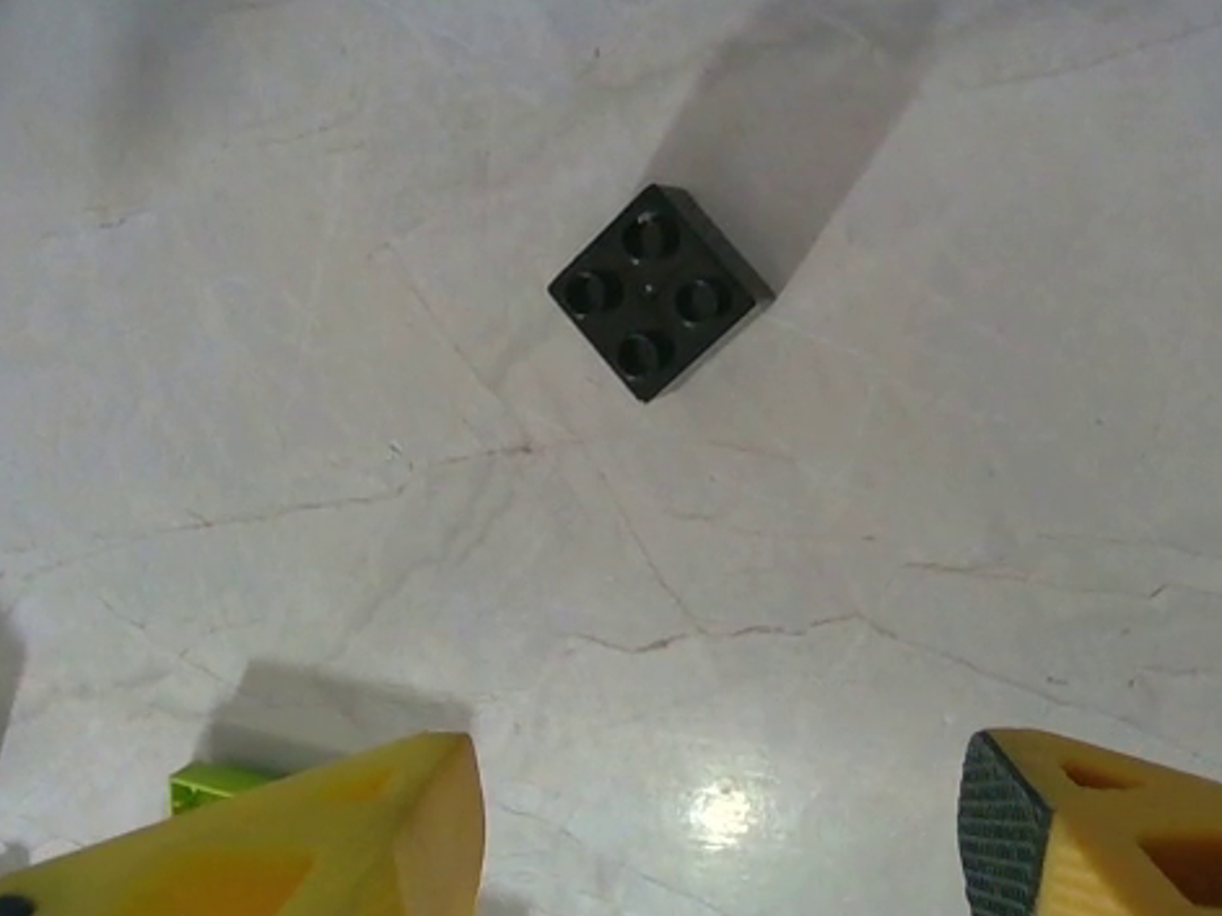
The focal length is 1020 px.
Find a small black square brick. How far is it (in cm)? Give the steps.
Pixel: (660, 291)
Edge pixels: (591, 344), (722, 232)
Size in pixels = √((722 − 591)² + (344 − 232)²) = 172 px
Actual size ≈ 3.4 cm
Distance = focal length × actual size ÷ size in pixels = 1020 × 3.4 ÷ 172 = 20.2 cm
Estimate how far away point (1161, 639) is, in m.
0.202
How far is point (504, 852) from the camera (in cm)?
25.3
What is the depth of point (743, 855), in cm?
23.5
